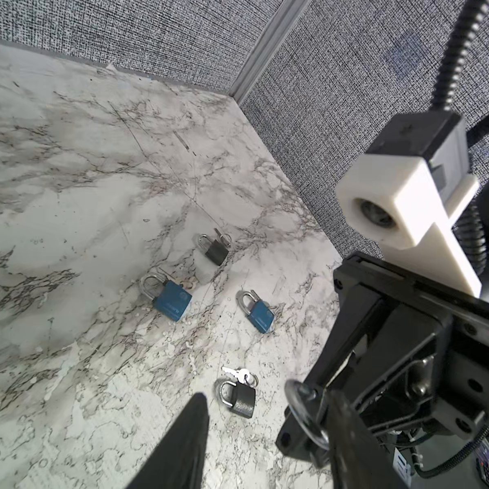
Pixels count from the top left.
Input: To get closer to the small blue padlock near (171, 301), which way should the gripper slide sideways in the camera's view, left or right? Format: JSON
Output: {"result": "left"}
Input: Which side edge, right or left, could the small blue padlock near (171, 301) reach only after the longer sideways trip? Format: JSON
Output: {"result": "right"}
Input: If the photo were read like a map with north at the top, which of the small dark padlock near (242, 398) or the small blue padlock near (171, 301) would be further north? Format: JSON
Output: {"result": "the small blue padlock"}
